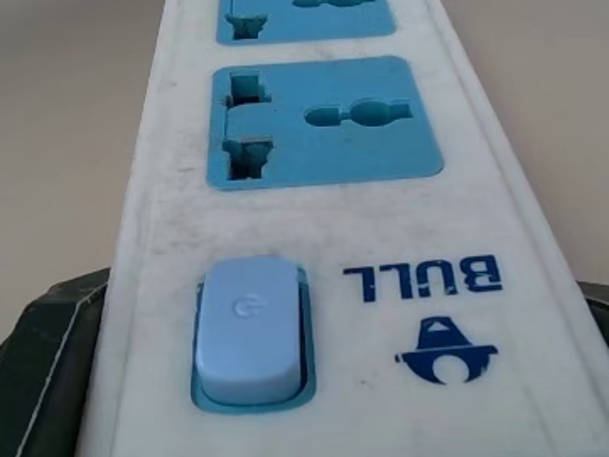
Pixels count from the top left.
Edge to edge, how wide is the switch? A rough figure will do. Tell me briefly. Something like 10 mm.
Measure the power strip seen at (355, 366) to the switch seen at (248, 363), straight line. A rough figure will do. Tell me briefly. Close to 11 mm.
